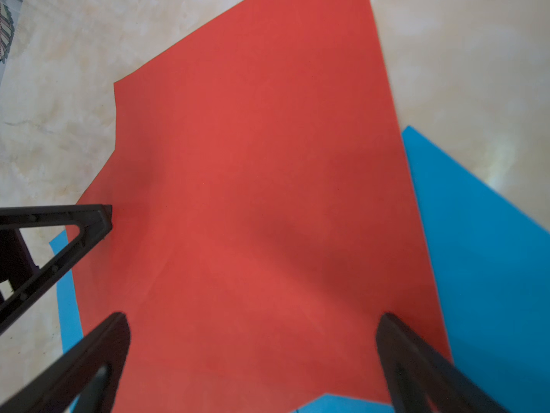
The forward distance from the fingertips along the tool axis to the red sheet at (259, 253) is 0.04 m.
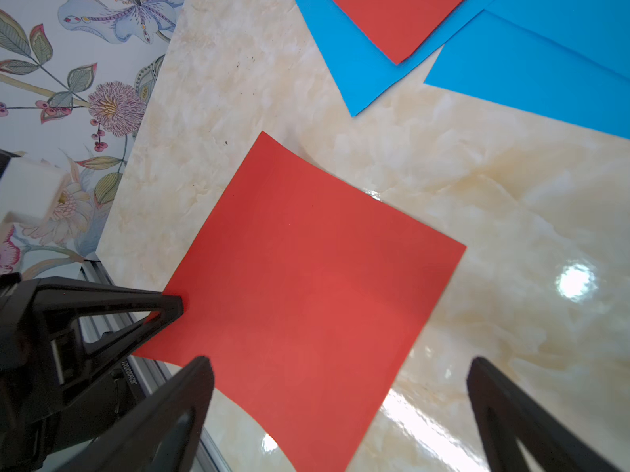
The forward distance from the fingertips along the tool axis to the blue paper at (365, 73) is 0.20 m.
